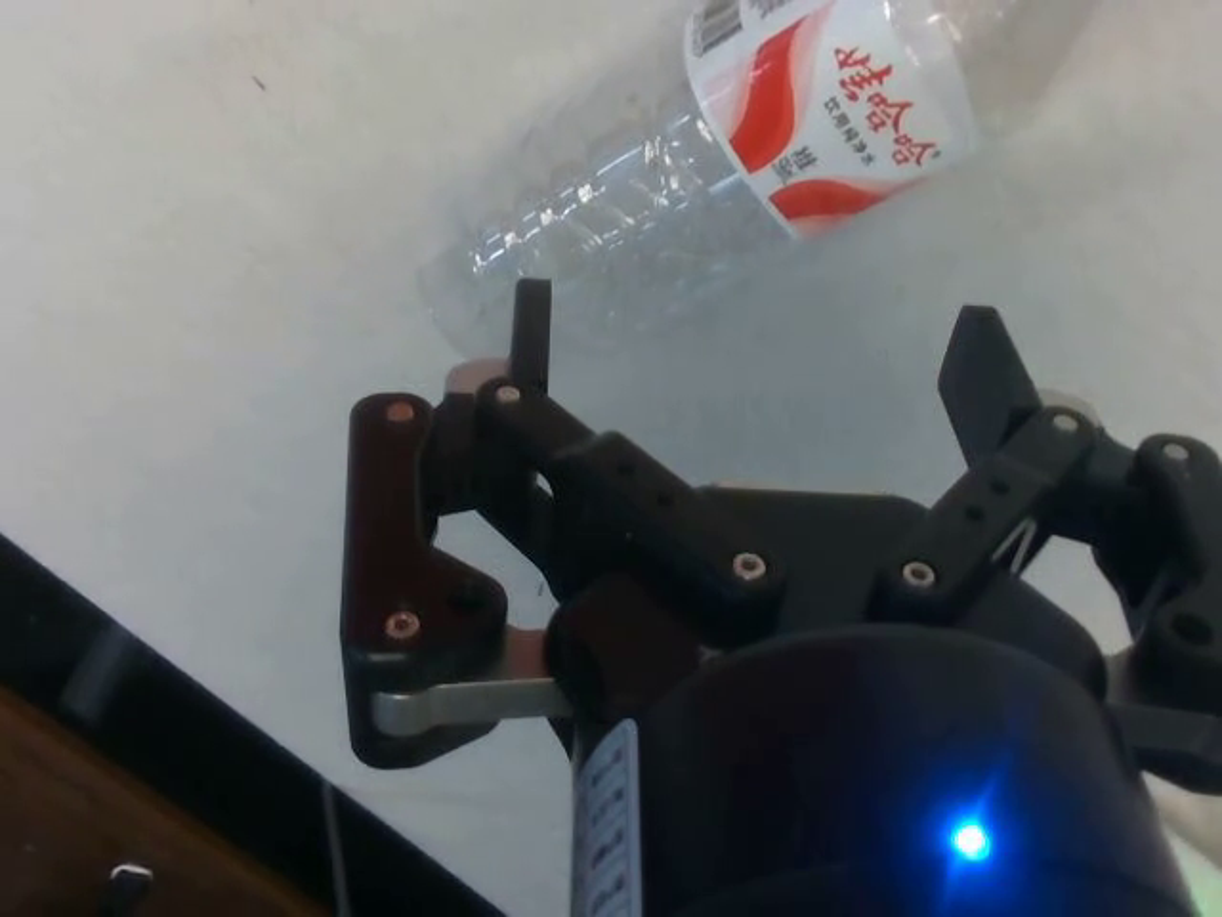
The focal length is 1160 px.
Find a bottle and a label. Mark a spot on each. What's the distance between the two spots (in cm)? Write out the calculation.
Bottle: at (739, 134), depth ≈ 28.5 cm
Label: at (816, 100), depth ≈ 27.6 cm
Gap across the image ≈ 1.8 cm
Depth gap = 28.5 - 27.6 = 0.9 cm
Total distance = √(gap across the image² + depth gap²) = √(1.8² + 0.9²) = 2.0 cm
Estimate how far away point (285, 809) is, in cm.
79.9
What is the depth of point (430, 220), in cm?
38.8
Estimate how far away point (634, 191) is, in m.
0.30
